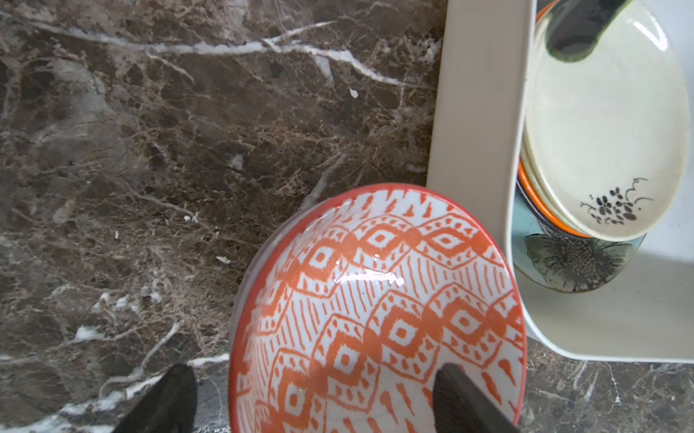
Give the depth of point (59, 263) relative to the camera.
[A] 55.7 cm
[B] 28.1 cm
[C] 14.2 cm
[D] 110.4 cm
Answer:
C
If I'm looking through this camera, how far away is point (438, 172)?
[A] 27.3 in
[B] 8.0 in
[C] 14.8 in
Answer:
B
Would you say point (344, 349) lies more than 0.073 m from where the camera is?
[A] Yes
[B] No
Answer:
A
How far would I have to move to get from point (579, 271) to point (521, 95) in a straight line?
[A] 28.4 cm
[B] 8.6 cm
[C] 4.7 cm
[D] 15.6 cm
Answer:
D
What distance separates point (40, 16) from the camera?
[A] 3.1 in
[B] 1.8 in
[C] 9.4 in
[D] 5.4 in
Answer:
D
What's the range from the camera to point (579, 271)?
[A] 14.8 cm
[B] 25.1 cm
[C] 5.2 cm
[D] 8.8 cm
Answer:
B
